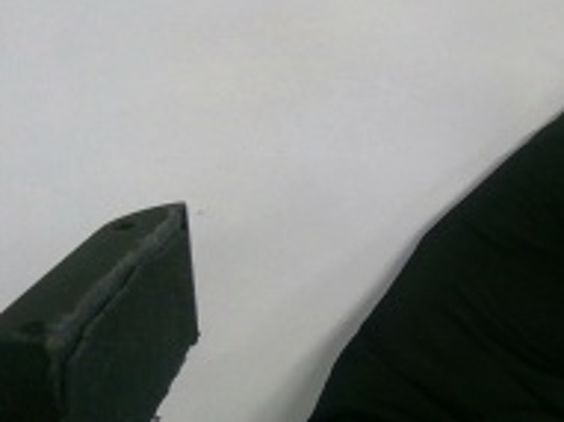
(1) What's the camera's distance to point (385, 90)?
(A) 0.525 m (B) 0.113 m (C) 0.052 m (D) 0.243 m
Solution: D
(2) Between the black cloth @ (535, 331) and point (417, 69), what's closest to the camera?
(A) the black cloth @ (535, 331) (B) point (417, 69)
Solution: A
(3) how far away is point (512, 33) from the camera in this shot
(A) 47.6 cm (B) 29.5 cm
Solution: B
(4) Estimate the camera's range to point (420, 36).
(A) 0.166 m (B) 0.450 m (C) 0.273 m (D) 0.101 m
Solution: C
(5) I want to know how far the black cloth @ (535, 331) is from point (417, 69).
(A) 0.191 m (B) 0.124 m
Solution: B
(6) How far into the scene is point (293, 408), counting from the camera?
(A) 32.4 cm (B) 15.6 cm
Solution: B
